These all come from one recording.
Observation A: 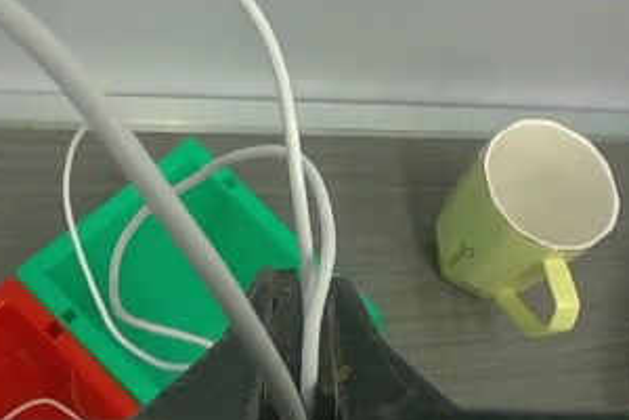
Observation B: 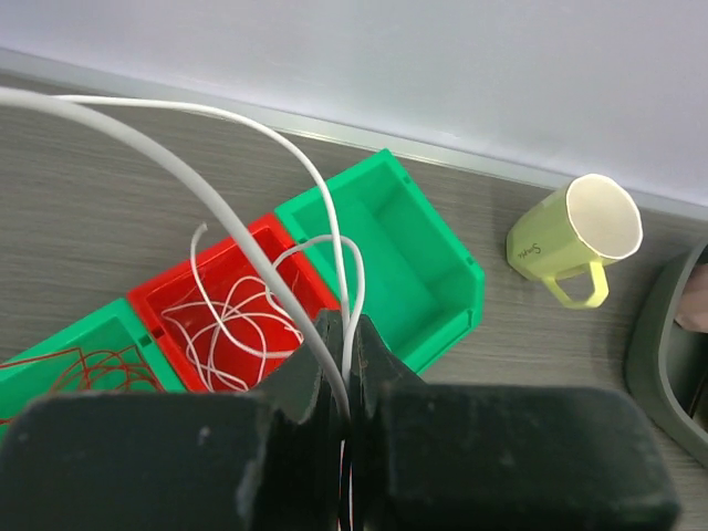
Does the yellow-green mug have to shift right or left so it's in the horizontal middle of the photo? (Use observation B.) left
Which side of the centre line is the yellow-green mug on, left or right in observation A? right
